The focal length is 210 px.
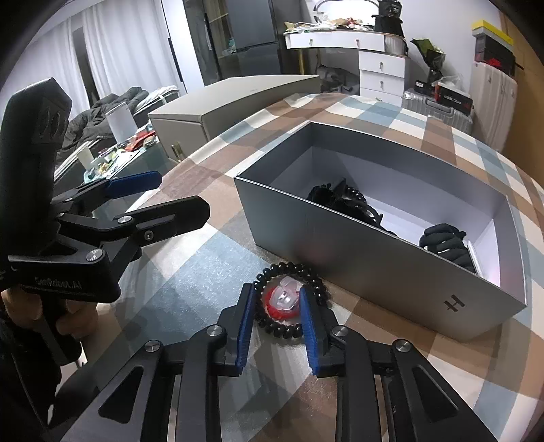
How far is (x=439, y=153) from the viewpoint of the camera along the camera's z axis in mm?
232

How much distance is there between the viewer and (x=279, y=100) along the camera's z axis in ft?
1.283

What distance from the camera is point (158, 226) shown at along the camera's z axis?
0.284ft

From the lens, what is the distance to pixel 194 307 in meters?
0.138

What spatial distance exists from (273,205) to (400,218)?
12.0 cm

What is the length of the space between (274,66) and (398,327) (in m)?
2.022

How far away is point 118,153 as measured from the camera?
650mm

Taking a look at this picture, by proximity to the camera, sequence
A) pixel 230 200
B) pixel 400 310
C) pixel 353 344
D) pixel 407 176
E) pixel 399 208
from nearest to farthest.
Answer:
pixel 353 344
pixel 400 310
pixel 407 176
pixel 399 208
pixel 230 200

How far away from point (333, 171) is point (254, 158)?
0.373 ft

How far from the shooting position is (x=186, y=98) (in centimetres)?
47.8

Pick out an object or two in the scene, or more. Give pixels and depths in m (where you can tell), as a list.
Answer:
- black bead bracelet (289, 332)
- grey box (374, 245): 0.088 m

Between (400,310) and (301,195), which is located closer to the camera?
(400,310)

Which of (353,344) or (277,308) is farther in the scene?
(277,308)

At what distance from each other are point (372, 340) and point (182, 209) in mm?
133

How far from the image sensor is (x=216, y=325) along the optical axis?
78mm

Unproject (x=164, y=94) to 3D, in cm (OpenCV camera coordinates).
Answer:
(-87.0, -108.1, 115.3)

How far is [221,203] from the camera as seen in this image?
20.5 cm

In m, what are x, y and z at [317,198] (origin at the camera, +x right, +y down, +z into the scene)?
(0.023, -0.022, 0.121)
